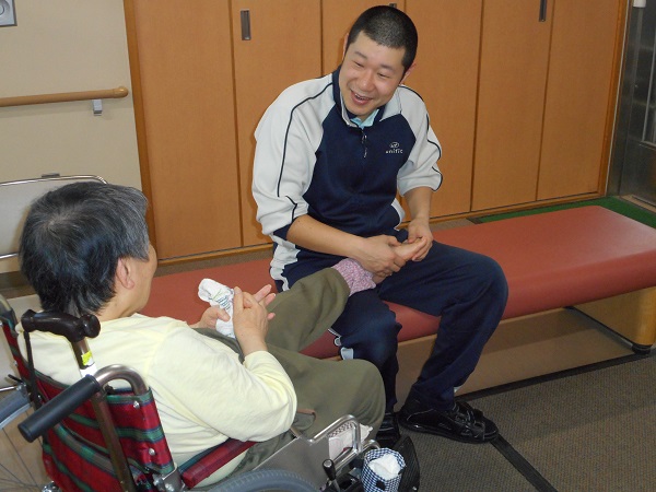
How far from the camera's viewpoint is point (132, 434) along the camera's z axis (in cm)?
125

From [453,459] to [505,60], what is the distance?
2.38 meters

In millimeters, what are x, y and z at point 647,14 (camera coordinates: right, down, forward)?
(1679, -1214, 4066)

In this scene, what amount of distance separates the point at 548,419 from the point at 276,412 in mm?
1350

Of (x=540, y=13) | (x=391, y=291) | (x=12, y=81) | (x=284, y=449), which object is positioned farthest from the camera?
(x=540, y=13)

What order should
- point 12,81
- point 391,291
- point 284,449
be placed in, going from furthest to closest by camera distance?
point 12,81 → point 391,291 → point 284,449

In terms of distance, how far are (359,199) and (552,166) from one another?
237cm

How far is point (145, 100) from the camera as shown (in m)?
3.35

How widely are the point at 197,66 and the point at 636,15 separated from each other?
2.36 meters

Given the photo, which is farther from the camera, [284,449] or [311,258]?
[311,258]

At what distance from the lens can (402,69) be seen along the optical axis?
215 centimetres

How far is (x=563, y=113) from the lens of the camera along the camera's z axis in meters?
4.23

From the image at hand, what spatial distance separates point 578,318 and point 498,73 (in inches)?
58.5

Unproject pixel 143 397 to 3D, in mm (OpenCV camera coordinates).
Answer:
(-281, 231, 1184)

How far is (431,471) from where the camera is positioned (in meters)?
2.20

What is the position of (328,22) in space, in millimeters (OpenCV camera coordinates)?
(2, -1016, 3520)

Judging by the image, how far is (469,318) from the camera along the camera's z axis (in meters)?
2.23

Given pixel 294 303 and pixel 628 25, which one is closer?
pixel 294 303

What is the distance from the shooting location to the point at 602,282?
8.21 ft

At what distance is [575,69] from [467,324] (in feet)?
7.99

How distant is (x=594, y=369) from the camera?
2.72m

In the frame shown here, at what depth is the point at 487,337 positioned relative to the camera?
7.38 ft

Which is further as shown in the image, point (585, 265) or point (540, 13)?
point (540, 13)
